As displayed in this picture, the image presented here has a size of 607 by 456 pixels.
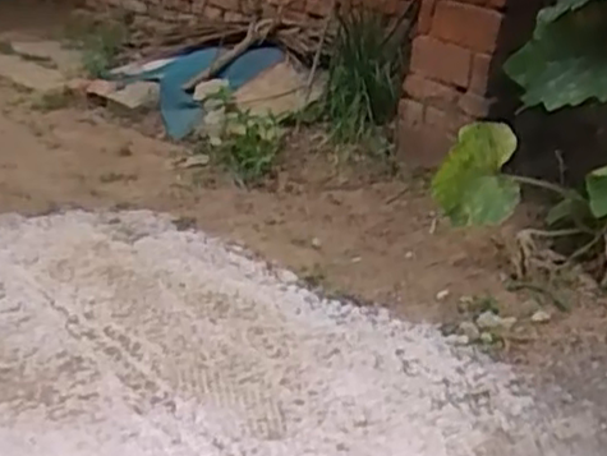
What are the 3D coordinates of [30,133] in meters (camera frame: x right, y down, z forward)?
(-0.864, -0.301, 2.564)

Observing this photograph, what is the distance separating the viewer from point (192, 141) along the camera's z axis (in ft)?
8.675

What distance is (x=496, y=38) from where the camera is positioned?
2220 millimetres

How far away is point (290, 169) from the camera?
2430 millimetres

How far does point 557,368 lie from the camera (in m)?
1.540

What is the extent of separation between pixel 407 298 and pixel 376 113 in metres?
0.926

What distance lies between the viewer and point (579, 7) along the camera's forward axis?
1.622m

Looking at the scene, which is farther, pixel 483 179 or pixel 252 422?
pixel 483 179

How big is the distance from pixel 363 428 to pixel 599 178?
2.537ft

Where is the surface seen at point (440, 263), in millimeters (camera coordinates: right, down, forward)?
(322, 82, 1910)

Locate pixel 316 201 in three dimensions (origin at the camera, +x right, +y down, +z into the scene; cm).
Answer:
(3.6, -7.7, 225.4)

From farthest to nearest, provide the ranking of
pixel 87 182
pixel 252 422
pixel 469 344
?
pixel 87 182 > pixel 469 344 > pixel 252 422

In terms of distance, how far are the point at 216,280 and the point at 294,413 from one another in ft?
1.530

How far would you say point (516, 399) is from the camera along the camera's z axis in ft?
4.712

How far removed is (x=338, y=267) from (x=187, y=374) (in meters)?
0.562

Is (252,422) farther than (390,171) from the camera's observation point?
No

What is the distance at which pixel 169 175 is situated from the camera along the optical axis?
2313 mm

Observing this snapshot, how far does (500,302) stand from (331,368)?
47.0 centimetres

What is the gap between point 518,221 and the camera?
6.746 feet

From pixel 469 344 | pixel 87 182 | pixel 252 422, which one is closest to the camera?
pixel 252 422

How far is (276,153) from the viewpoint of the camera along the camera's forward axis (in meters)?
2.440

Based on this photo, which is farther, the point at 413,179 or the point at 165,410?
the point at 413,179

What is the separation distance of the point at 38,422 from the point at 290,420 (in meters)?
0.397
